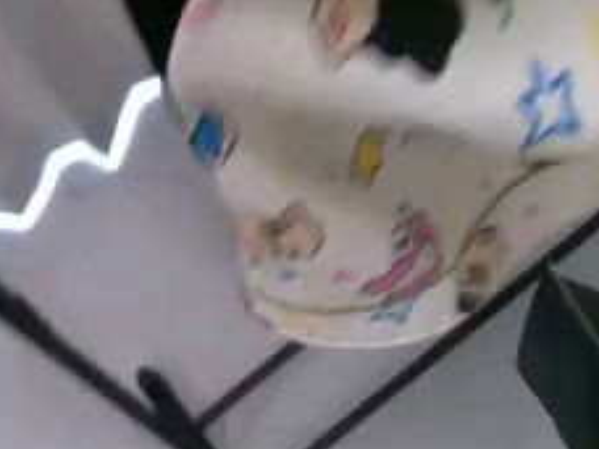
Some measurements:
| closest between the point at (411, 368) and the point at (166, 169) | the point at (411, 368) |
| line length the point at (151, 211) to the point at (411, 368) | 0.5 meters |
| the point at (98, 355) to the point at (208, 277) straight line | 0.2 meters |
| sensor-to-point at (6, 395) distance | 1.2 meters |
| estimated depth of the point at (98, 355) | 1.3 meters |
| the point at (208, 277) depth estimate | 1.3 meters |
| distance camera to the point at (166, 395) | 1.2 meters |
